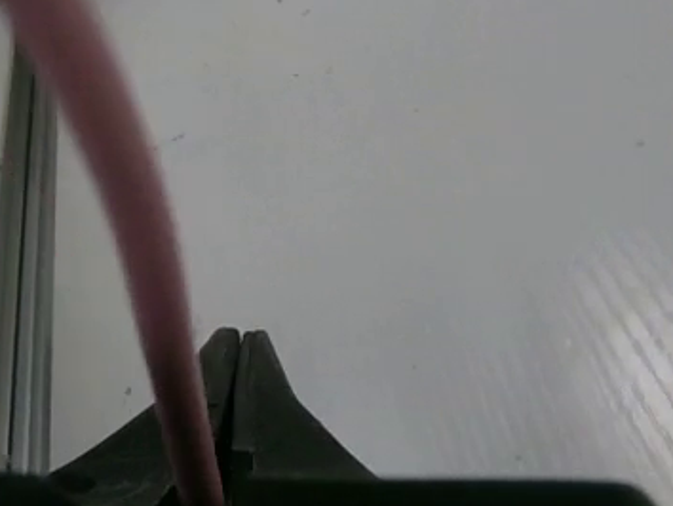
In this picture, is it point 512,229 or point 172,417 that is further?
point 512,229

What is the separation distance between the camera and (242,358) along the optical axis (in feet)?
0.404

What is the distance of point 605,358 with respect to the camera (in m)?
0.225

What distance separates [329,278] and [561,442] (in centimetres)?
10.7

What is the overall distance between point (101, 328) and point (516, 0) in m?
0.232

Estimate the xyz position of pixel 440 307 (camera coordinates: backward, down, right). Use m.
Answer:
(-0.260, 0.019, 0.035)

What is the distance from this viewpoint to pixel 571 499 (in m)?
0.034

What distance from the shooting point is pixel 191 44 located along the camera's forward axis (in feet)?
1.387

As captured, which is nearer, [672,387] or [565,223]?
[672,387]

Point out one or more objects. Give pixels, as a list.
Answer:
- thin pink cable [111,164]

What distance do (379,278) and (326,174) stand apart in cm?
6.3

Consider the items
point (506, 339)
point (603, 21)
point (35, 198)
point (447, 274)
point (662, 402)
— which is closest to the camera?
point (662, 402)

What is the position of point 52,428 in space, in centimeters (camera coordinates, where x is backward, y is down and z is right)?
(-32.3, 7.9, -12.7)

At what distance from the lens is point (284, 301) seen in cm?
29.4

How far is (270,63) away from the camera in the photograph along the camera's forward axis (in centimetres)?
37.6

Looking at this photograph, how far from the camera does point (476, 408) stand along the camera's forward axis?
236 mm

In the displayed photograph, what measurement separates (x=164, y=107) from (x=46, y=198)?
0.092 meters

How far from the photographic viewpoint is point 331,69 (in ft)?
1.151
